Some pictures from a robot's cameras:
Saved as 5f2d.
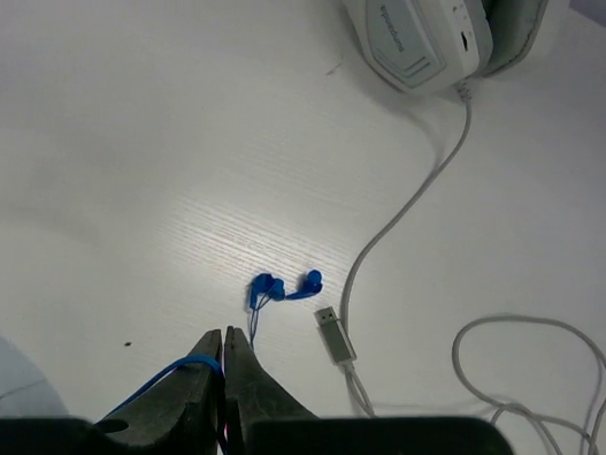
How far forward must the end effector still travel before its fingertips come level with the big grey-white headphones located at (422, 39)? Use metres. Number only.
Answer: 0.282
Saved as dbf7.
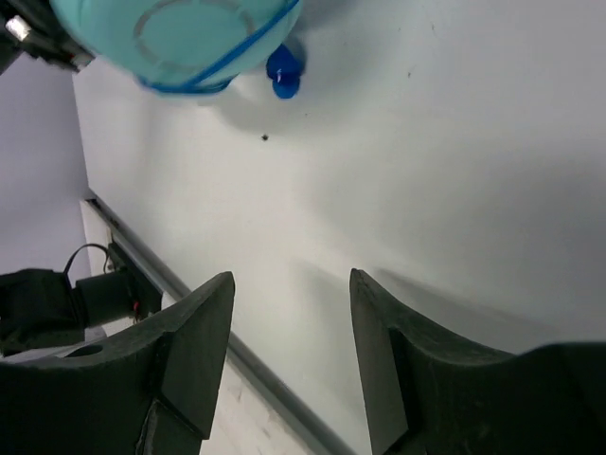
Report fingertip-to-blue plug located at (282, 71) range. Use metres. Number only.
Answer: 0.091
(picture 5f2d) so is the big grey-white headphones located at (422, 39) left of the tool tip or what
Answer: no
